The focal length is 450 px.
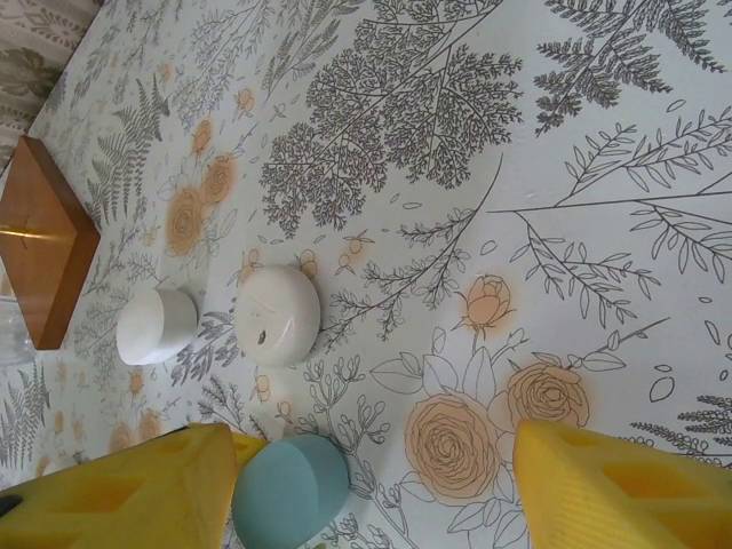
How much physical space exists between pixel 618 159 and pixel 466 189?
5.3 centimetres

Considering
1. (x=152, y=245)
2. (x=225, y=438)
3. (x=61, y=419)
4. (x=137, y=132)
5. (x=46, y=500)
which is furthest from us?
(x=61, y=419)

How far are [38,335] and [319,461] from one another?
33.7 cm

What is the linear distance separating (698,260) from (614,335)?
0.032 m

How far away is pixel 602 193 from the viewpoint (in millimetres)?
145

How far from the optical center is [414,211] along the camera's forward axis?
0.188 m

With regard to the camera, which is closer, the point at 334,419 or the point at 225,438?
the point at 225,438

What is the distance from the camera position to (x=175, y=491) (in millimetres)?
68

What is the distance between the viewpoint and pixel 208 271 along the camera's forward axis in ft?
0.890

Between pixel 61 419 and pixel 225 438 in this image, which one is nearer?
pixel 225 438

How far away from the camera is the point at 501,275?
162 millimetres

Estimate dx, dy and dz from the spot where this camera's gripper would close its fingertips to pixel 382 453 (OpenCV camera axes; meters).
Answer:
(0.004, 0.039, 0.093)

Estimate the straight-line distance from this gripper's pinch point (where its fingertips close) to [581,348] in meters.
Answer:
0.086

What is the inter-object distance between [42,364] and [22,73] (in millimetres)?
306

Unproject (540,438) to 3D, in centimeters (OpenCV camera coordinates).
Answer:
(3.1, 3.0, 8.0)

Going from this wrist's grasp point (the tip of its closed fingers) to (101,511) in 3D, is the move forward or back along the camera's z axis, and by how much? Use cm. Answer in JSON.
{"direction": "back", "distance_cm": 3.2}

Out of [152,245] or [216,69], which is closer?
[216,69]

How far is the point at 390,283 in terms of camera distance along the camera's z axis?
7.54 inches

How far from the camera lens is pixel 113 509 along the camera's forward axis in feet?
0.203

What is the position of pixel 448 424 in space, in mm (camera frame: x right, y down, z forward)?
(30, 57, 170)

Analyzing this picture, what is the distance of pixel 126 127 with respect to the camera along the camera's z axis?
1.173 ft

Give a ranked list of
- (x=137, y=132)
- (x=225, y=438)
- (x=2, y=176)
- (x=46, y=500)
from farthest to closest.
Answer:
(x=2, y=176)
(x=137, y=132)
(x=225, y=438)
(x=46, y=500)

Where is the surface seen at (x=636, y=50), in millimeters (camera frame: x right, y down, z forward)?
(86, -72, 142)

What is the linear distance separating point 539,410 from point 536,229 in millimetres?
62

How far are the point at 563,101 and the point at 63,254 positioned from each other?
38.7 cm

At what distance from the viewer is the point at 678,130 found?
13.4 centimetres

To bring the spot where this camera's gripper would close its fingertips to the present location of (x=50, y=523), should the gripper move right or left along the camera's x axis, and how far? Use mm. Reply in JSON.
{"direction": "left", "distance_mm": 43}
